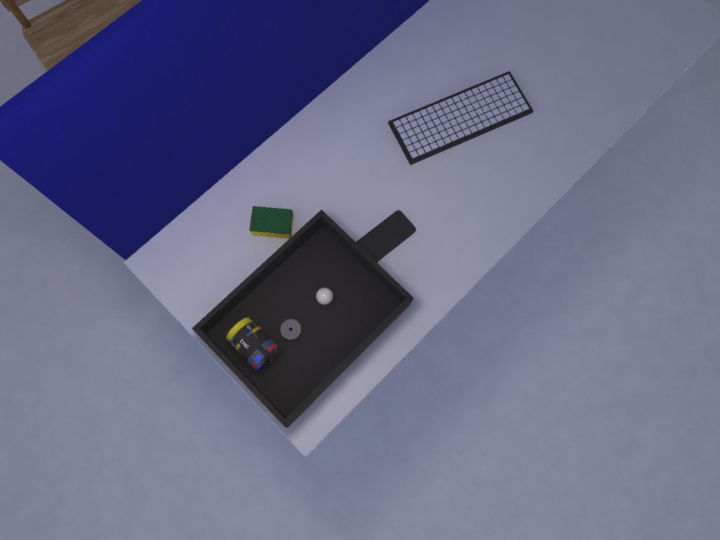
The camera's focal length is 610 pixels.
How far away from the viewer does the point at <634, 441> sit? Roughly is fine. Tell me briefly.

219 centimetres from the camera.

What's the camera depth reading for the point at <329, 249>? Roughly is fine. Tell me briefly.

Approximately 147 centimetres.

Please give distance of the ball located at <324, 296> from the phone located at <387, 236>. Roughly is fine. Tell me briefly.

About 22 centimetres.

What depth would a depth sensor at the camera report for the gear located at <293, 332>? Roughly is fine. Tell me briefly.

Maybe 140 centimetres.

The point at <94, 66> is how far from the camera? Roughly is fine. Tell me briefly.

Estimated at 111 centimetres.

What's the camera depth reading for the point at <320, 326>? Roughly is fine. Tell me briefly.

Its depth is about 142 centimetres.

Let me know the depth of the ball located at <324, 296>. Roughly is fine. Tell me briefly.

Roughly 140 centimetres.

The gear located at <293, 332> from the sponge located at <271, 222>, distance? Roughly is fine. Tell me briefly.

approx 27 centimetres

